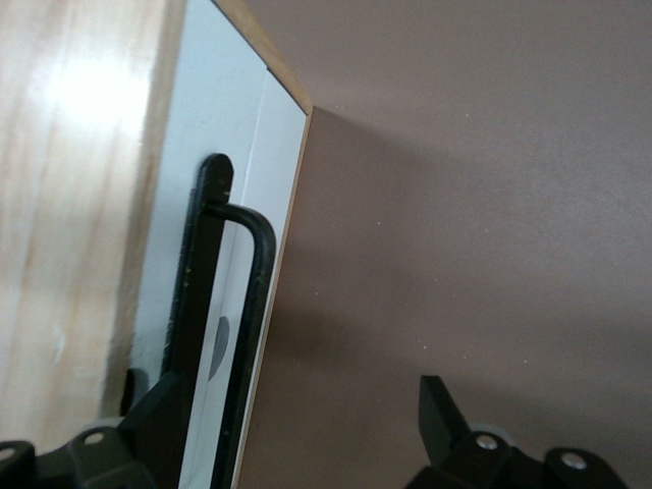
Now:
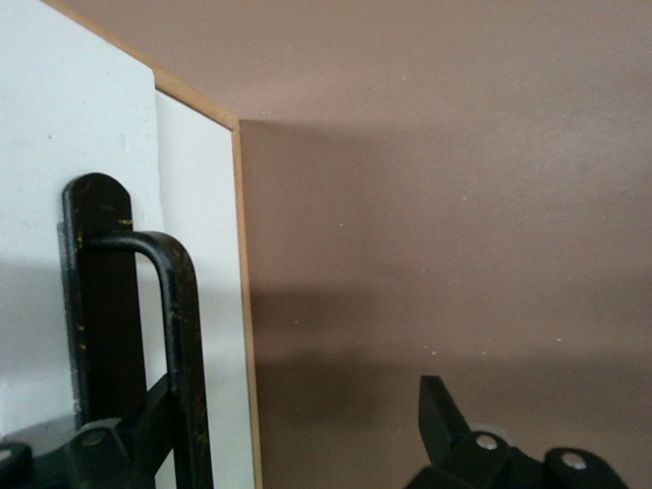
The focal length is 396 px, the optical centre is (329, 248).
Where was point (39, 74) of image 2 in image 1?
[226, 71]
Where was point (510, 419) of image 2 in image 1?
[470, 412]
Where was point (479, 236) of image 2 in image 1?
[488, 264]
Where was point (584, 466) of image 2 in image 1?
on the gripper
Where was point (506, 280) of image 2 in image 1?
[500, 305]
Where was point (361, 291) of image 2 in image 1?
[379, 282]
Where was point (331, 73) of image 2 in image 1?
[406, 91]
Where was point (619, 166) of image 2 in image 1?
[615, 240]
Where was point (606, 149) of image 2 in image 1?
[609, 223]
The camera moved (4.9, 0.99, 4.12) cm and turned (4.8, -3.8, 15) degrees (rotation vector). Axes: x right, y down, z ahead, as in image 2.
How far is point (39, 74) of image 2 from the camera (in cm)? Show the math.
In image 1: (226, 71)
Lens distortion: small
Without the rotation = (226, 71) rotated by (-4.8, 3.8, -15) degrees = (220, 139)
Shift in x = 220 − 39 = 181 px
Pixels from centre = 220 − 329 = -109 px
Depth = (focal length × move right − pixels from centre × move ahead) ÷ shift = (396 × 4.9 − (-109) × 4.12) ÷ 181 = (1940.4 − (-449.08)) ÷ 181 = 2389.48 ÷ 181 = 13.2 cm
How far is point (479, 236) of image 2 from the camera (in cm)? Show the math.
In image 1: (488, 264)
Lens distortion: small
Without the rotation = (488, 264) rotated by (-4.8, 3.8, -15) degrees = (523, 251)
Shift in x = 523 − 479 = 44 px
Pixels from centre = 523 − 329 = 194 px
Depth = (focal length × move right − pixels from centre × move ahead) ÷ shift = (396 × 4.9 − 194 × 4.12) ÷ 44 = (1940.4 − 799.28) ÷ 44 = 1141.12 ÷ 44 = 25.9 cm
